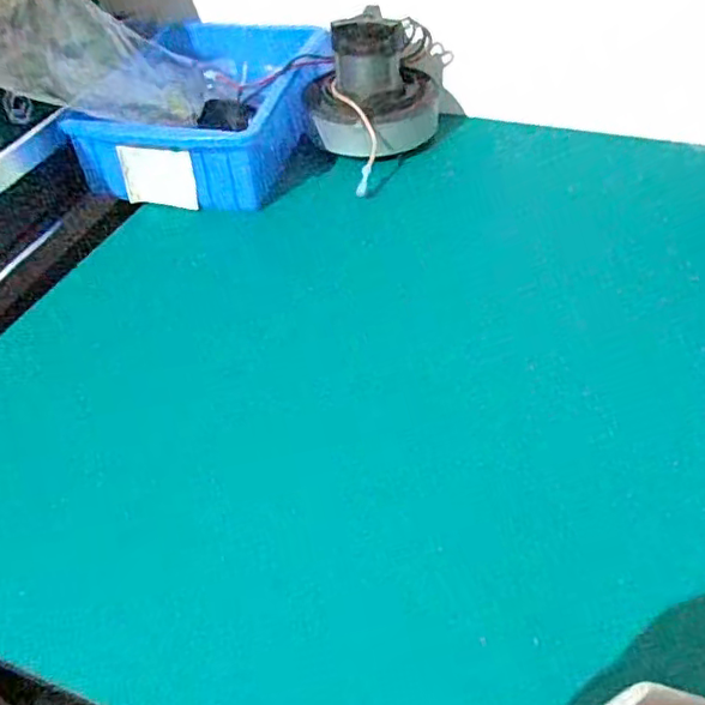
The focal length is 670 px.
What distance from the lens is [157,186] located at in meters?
0.59

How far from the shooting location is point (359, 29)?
589 millimetres

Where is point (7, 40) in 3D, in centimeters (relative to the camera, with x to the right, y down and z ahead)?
(-25.9, -23.5, 50.5)

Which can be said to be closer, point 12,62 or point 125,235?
point 12,62

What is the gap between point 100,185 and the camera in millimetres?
601

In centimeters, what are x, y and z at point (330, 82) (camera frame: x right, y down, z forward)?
(-2.1, -25.1, 62.3)

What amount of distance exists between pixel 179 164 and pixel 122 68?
0.10m

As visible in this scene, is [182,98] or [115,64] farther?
[182,98]

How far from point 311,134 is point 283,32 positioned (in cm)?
16.1

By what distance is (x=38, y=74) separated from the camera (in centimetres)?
51.6

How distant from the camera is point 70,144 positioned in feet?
1.88

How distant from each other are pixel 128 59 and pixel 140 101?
1.45 inches

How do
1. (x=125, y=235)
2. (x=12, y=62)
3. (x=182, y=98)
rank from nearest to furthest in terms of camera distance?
1. (x=12, y=62)
2. (x=125, y=235)
3. (x=182, y=98)

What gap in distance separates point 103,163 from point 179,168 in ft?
0.21

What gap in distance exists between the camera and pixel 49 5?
535 mm

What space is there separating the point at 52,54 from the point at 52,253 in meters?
0.16

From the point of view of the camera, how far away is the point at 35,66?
0.52 meters

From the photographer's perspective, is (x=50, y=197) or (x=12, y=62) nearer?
(x=12, y=62)

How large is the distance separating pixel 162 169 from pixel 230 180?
0.222ft

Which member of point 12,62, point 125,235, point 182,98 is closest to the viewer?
point 12,62

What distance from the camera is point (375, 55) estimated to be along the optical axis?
59.9cm

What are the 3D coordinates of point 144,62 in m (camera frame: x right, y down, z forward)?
(-0.188, -0.262, 0.607)

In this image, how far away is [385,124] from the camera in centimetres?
62.1
